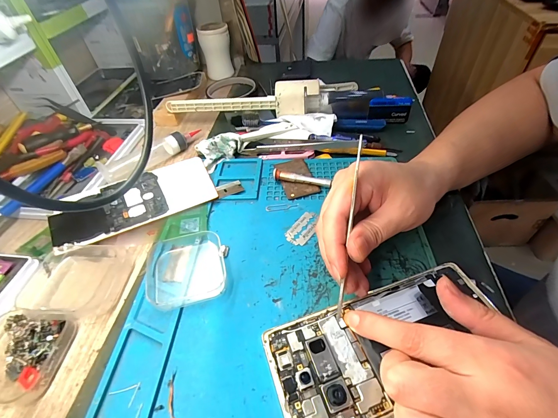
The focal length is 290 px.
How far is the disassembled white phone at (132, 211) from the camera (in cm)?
30.7
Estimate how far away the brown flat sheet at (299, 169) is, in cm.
32.6
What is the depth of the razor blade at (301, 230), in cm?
27.8
